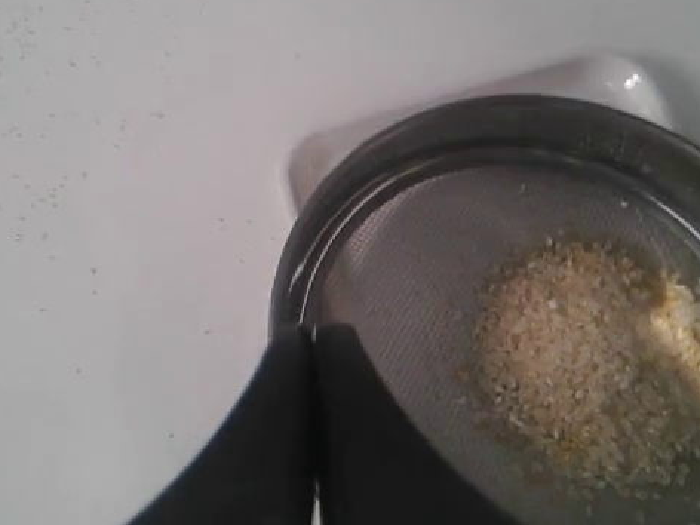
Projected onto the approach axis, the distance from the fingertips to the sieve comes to 0.229 m.
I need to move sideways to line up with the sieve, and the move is 0.078 m to the right.
